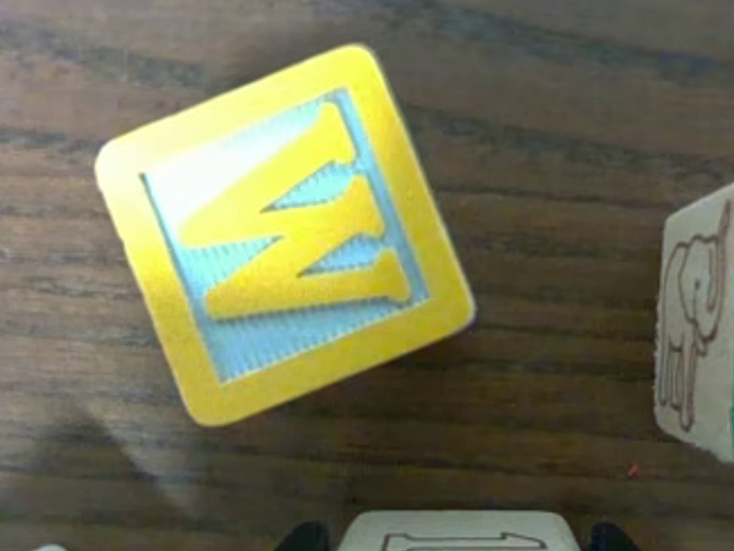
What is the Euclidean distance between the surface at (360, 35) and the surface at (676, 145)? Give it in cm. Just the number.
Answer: 4.6
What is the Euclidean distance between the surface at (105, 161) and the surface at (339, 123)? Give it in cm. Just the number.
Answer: 2.4
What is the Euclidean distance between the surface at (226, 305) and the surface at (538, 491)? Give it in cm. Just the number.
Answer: 5.2
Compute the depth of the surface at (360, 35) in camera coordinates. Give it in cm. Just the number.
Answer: 10.5
